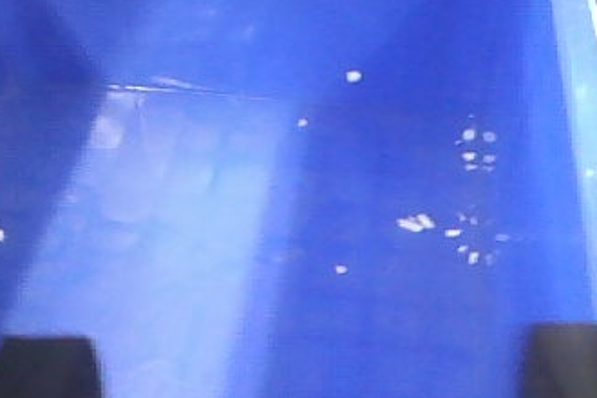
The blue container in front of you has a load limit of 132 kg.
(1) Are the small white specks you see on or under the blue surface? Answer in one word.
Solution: On
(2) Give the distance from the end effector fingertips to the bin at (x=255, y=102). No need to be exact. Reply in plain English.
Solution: From the fingertips, the distance to the bin at (x=255, y=102) comes to 449 mm.
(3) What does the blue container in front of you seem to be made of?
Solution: Plastic
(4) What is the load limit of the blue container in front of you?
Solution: 132 kg
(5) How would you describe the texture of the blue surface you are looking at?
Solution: Smooth and slightly shiny
